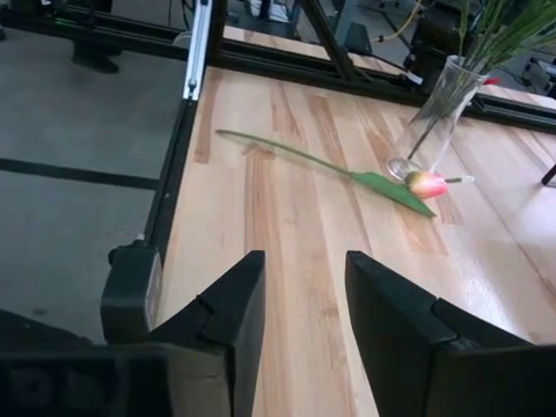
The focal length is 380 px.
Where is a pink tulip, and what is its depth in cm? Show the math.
Position in the image: (425, 183)
Endpoints: (405, 184), (446, 184)
Size in the image = 446 - 405 = 41 px
Physical size ≈ 4.4 cm
Distance = focal length * physical size / size in the image = 380 * 4.4 / 41 = 40.8 cm
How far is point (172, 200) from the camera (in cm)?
34.7
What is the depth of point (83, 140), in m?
1.588
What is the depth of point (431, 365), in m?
0.058
